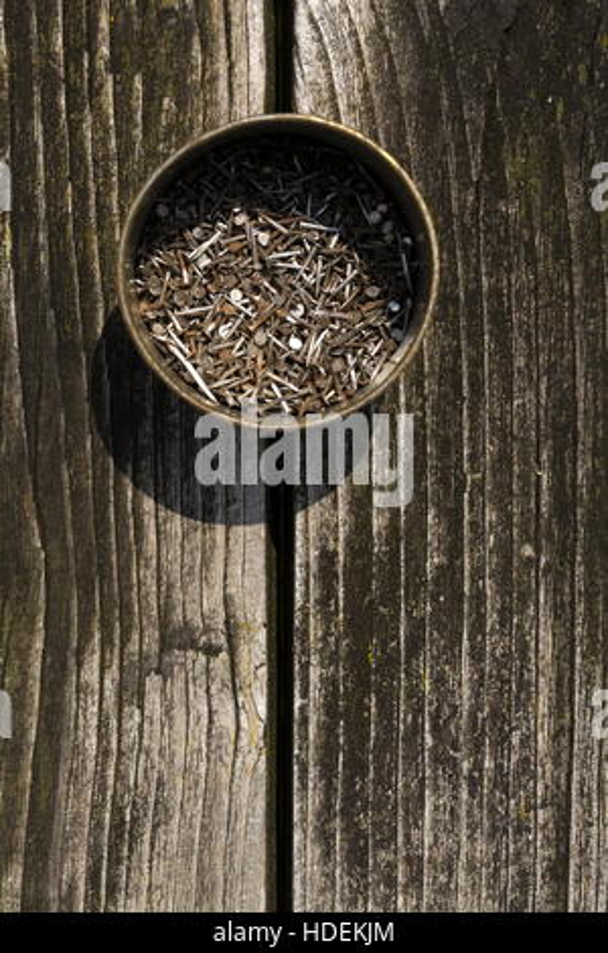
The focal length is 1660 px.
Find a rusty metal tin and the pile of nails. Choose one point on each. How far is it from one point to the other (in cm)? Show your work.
Rusty metal tin: pixel (382, 175), depth ≈ 52.3 cm
Pile of nails: pixel (276, 276), depth ≈ 54.4 cm
Offset across the image ≈ 4.5 cm
Depth offset = 54.4 - 52.3 = 2.1 cm
Distance = √(offset across the image² + depth offset²) = √(4.5² + 2.1²) = 5.0 cm
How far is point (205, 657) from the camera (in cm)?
56.6
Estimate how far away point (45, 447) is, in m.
0.557
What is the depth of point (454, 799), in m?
0.574
